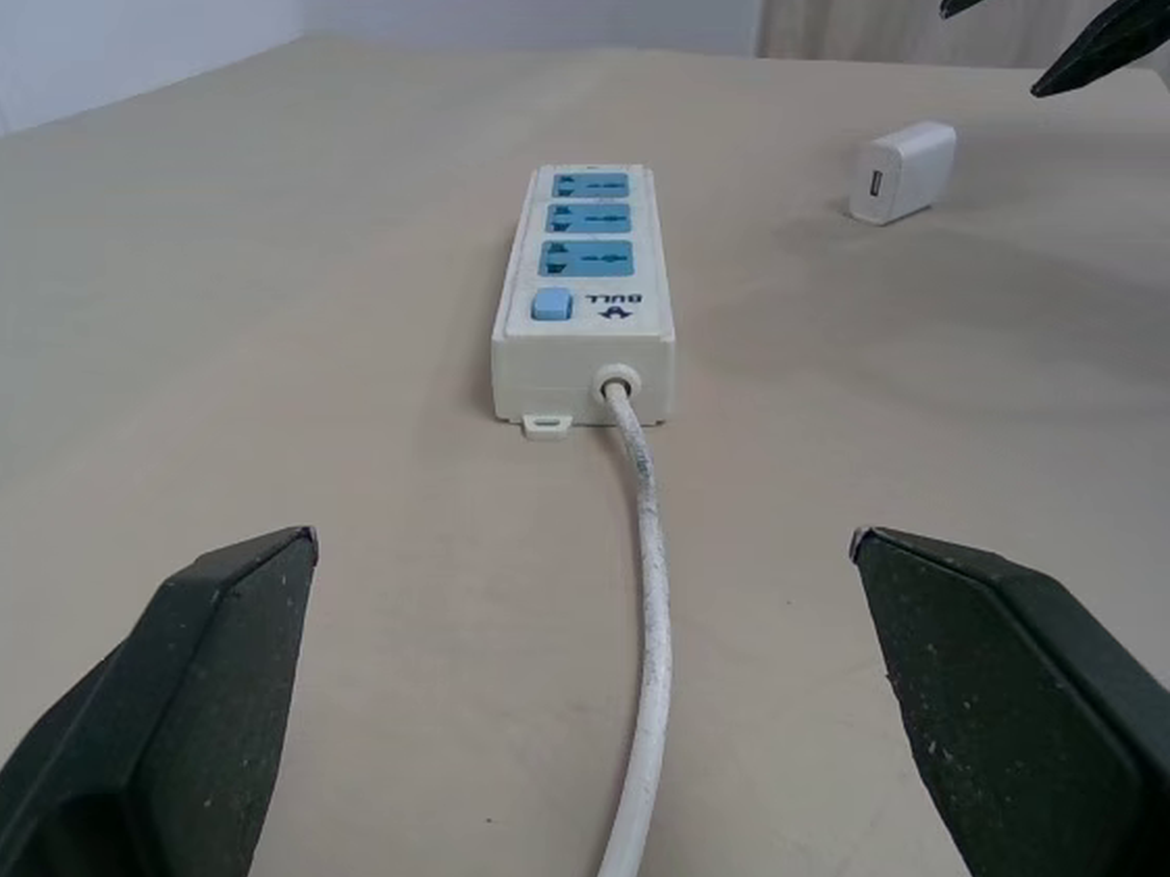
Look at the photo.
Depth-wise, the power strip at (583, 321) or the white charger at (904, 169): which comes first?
The power strip.
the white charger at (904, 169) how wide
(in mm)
Best guess: 51 mm.
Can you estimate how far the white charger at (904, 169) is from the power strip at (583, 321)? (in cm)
21.8 cm or so.
